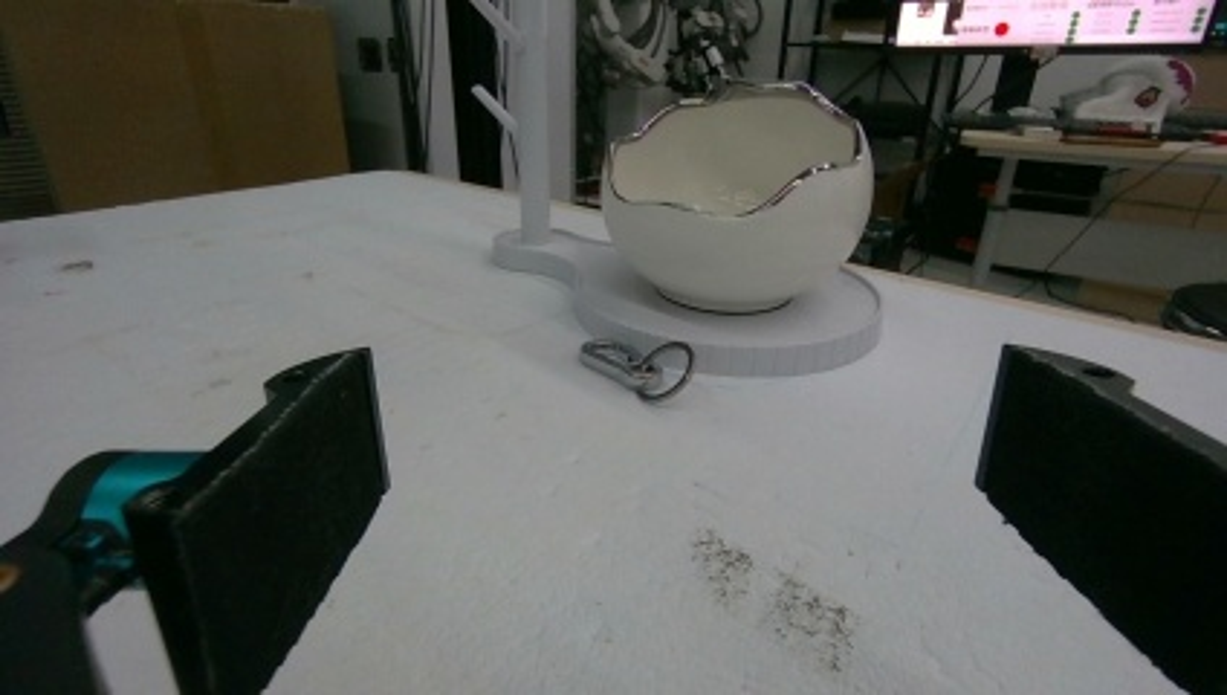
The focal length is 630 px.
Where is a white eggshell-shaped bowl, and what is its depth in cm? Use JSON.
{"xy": [739, 180], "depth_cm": 36.3}
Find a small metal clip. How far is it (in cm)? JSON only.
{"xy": [612, 357], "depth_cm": 30.0}
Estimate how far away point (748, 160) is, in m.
0.354
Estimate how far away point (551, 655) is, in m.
0.154
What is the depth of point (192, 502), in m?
0.053
